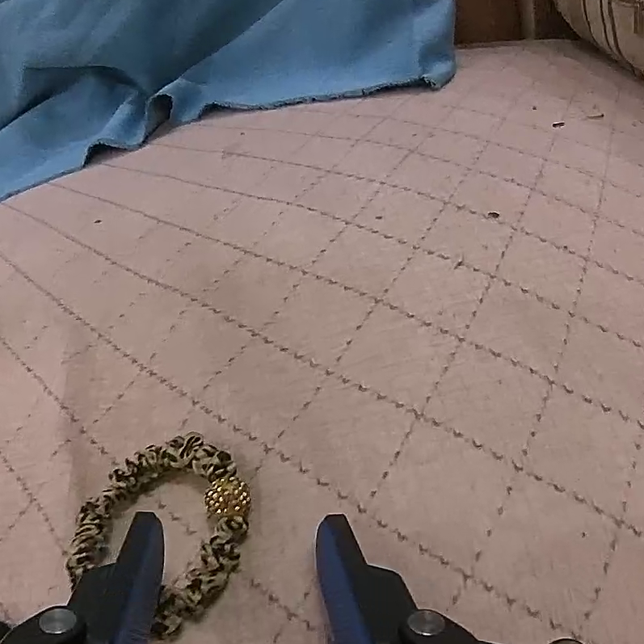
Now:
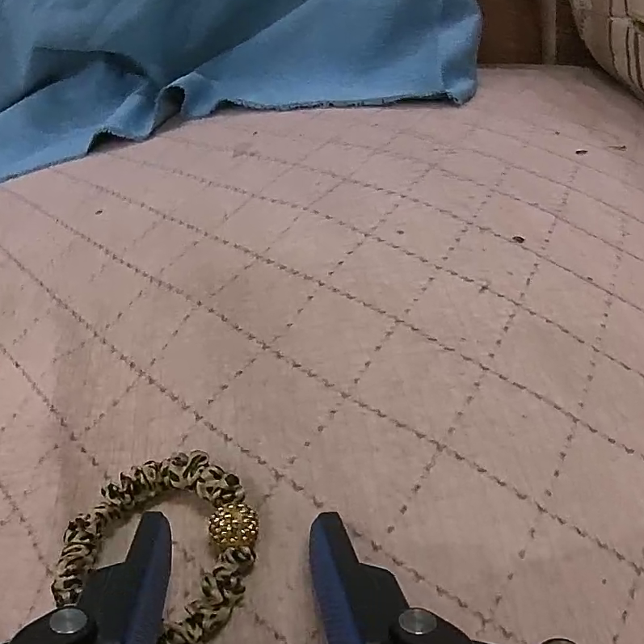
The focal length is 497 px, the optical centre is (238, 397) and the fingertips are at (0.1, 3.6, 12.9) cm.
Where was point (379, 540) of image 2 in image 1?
[363, 504]
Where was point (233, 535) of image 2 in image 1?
[226, 506]
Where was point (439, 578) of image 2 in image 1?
[421, 537]
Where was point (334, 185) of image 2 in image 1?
[317, 178]
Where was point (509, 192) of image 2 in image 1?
[485, 170]
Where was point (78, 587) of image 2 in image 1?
[88, 563]
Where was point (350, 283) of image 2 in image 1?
[333, 269]
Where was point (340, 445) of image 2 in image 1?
[325, 418]
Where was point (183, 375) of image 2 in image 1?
[181, 366]
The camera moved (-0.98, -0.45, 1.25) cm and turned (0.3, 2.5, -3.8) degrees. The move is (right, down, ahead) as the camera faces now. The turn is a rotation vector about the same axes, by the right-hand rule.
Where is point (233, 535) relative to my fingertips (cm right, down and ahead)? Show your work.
Match in image 1: (226, 506)
Lens distortion: small
Without the rotation = (226, 506) rotated by (-0.3, -2.5, 3.8) degrees = (197, 507)
Shift in x = 197 − 233 = -36 px
Pixels from centre = 197 − 238 = -41 px
Depth = (focal length × move right − pixels from centre × move ahead) ÷ shift = (497 × (-0.98) − (-41) × 1.25) ÷ (-36) = (-487.06 − (-51.25)) ÷ (-36) = -435.81 ÷ (-36) = 12.1 cm
Right of the camera = (x − centre x) × depth ÷ focal length = (233 − 238) × 12.1 ÷ 497 = -0.1 cm
Down from the camera = (y − centre y) × depth ÷ focal length = (535 − 397) × 12.1 ÷ 497 = 3.4 cm
Offset = (right, down, depth) − fingertips = (-0.1, 3.4, 12.1) − (0.1, 3.6, 12.9) = (-0.2, -0.2, -0.8) cm
Between the fingers? yes
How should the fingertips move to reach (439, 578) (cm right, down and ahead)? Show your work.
Match in image 1: (421, 537)
Lens distortion: too large to triangulate
Depth by eye ≈ 11.0 cm
Right of the camera ≈ 5.0 cm
Down from the camera ≈ 4.5 cm
Offset = (right, down, depth) − fingertips = (5.0, 4.5, 11.0) − (0.1, 3.6, 12.9) = (4.9, 0.9, -1.9) cm
Between the fingers? maybe
